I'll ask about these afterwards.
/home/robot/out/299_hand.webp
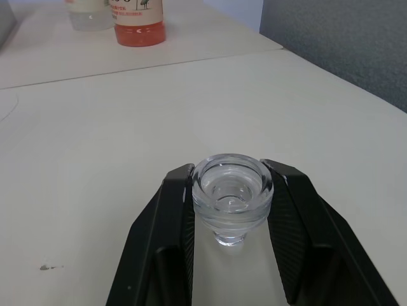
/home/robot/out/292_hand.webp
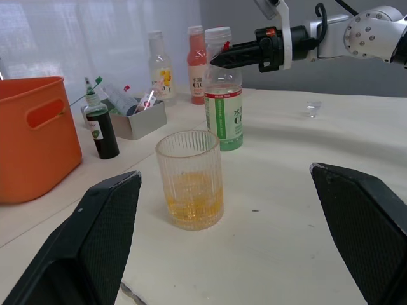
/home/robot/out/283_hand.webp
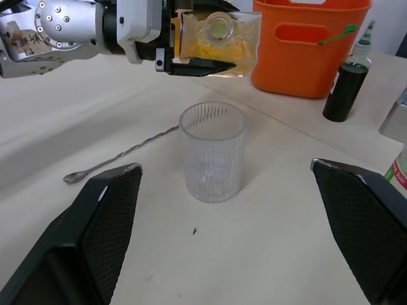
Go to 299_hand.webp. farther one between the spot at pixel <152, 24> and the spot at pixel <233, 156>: spot at pixel <152, 24>
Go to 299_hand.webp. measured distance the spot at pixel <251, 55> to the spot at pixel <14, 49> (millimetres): 274
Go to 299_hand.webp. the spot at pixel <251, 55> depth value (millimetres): 282
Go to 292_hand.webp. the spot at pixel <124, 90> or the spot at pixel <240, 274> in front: spot at pixel <240, 274>
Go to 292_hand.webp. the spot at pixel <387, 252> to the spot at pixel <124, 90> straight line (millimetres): 604
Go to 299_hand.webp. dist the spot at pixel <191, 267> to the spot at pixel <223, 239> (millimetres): 27
